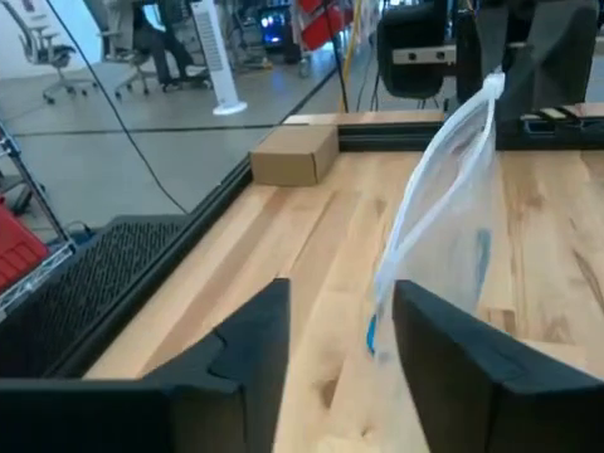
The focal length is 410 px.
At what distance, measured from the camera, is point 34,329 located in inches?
25.95

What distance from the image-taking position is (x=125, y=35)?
12.447 feet

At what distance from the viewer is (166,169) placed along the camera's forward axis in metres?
2.64

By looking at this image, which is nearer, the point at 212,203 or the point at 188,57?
the point at 212,203

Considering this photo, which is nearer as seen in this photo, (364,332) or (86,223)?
(364,332)

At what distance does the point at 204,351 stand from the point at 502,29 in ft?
0.80

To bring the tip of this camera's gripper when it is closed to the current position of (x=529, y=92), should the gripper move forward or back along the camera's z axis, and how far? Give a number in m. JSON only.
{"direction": "forward", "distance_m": 0.106}

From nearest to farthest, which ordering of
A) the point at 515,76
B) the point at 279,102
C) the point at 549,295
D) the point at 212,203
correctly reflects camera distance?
the point at 515,76 → the point at 549,295 → the point at 212,203 → the point at 279,102

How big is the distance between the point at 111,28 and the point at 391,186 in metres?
4.09

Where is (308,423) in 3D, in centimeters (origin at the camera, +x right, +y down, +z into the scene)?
(0.5, 14.3, 29.3)

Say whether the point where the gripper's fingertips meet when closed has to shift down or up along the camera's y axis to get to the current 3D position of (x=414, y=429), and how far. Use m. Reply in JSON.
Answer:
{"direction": "down", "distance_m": 0.119}

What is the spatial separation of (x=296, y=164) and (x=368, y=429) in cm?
38.3

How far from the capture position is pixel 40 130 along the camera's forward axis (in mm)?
3883

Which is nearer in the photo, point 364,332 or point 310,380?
point 310,380

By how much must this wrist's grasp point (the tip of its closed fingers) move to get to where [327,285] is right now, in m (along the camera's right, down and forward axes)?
(0.015, 0.039, 0.304)

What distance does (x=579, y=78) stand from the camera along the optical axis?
22.6 cm

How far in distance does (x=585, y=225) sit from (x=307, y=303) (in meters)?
0.30

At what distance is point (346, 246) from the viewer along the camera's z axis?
0.46 metres

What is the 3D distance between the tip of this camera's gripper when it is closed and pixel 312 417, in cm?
22.2

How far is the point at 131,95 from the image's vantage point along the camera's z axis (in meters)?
4.48

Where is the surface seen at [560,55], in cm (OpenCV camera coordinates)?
(14.3, -9.4, 22.2)

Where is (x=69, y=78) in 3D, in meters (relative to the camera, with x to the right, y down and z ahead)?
(-2.797, -1.780, 4.913)

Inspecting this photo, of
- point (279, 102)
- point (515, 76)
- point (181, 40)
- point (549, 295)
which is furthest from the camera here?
point (181, 40)

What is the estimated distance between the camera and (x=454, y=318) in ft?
0.26

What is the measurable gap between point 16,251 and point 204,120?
2438 millimetres

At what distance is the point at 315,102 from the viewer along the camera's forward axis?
3.18m

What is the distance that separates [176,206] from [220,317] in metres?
1.88
